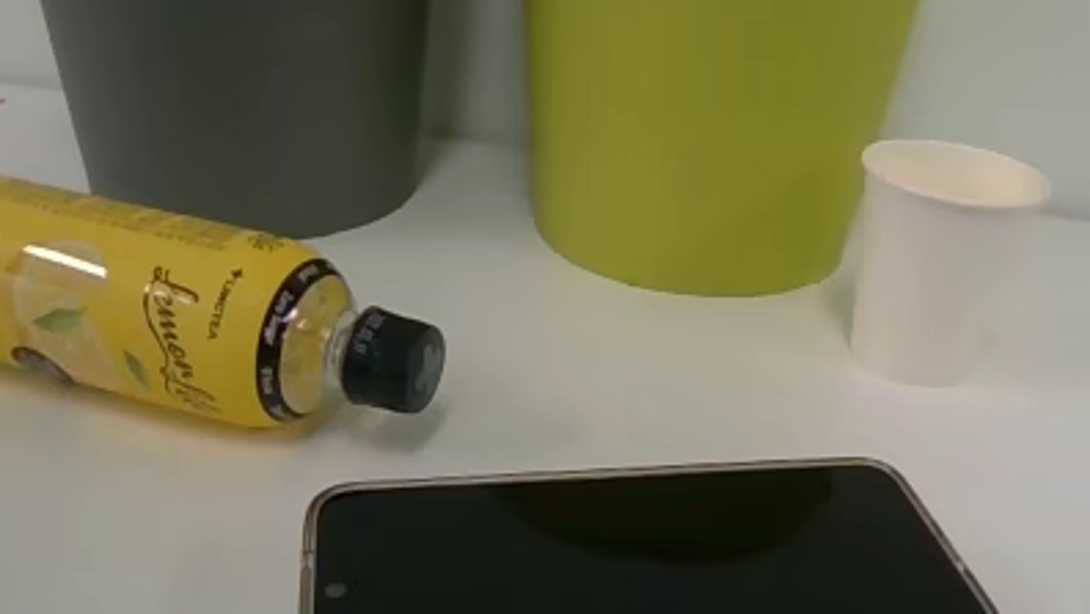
Report the longest visible dimension of the small white paper cup seen at (939,246). Tell me briefly.
Answer:
Roughly 9.9 centimeters.
Does the small white paper cup seen at (939,246) fit in 12 centimeters of space side to side?
Answer:
yes
Judging from the image, how far is the black phone seen at (403,612) from the small white paper cup seen at (939,246)? Tell me briefly.
Answer:
The distance is about 24.8 centimeters.
I want the one farther from the camera, the black phone seen at (403,612) or the small white paper cup seen at (939,246). Tell me briefly.
Answer:
The farther one is the small white paper cup.
Depth to the yellow-labelled plastic bottle seen at (177,312), please. Tell me briefly.
Answer:
Roughly 32.9 centimeters.
